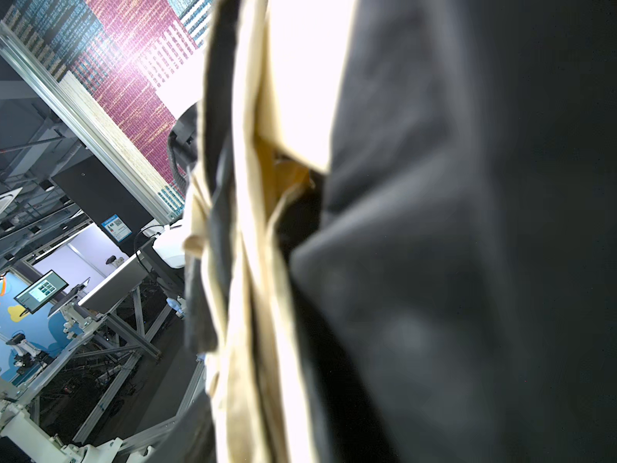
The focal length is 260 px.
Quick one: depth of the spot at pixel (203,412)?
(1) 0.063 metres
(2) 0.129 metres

1

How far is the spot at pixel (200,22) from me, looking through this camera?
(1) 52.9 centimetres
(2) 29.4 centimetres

1

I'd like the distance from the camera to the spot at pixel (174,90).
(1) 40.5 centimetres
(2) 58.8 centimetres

2

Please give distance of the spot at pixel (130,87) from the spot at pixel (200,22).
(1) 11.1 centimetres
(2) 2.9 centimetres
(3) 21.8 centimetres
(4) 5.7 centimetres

3

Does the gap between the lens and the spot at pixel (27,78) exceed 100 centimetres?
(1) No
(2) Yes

1

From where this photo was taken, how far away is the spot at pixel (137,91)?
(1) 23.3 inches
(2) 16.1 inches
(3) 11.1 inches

1

